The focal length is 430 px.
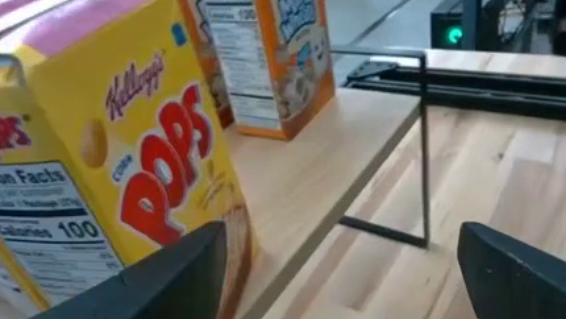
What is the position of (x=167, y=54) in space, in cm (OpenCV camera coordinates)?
(-3.6, -3.3, 13.7)

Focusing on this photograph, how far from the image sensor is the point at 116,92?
0.409 feet

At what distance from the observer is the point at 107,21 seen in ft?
0.393

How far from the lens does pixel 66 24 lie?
11.3 cm

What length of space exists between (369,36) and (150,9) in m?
3.137

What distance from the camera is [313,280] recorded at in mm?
370

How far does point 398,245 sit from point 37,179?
319mm

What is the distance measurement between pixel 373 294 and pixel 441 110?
1.020 ft

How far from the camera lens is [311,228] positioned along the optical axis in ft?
0.682

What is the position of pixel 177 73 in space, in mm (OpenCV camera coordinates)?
(-34, -28, 141)

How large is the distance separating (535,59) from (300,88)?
50.4 centimetres

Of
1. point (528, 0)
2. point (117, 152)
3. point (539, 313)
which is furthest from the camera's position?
point (528, 0)

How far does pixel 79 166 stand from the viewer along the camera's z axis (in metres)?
0.119

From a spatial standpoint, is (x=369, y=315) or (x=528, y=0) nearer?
(x=369, y=315)

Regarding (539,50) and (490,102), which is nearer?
(490,102)

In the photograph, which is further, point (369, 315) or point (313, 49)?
point (369, 315)

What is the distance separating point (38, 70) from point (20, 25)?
0.052ft

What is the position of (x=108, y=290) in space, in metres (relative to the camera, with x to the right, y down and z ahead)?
(-0.028, 0.021, 0.070)

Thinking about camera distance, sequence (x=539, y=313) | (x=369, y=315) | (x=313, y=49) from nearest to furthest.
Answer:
(x=539, y=313) < (x=313, y=49) < (x=369, y=315)

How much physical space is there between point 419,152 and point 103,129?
42.3 centimetres

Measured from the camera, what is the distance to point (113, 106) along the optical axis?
124 millimetres

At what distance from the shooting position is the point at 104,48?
4.71 inches

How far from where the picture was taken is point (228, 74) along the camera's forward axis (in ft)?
0.894
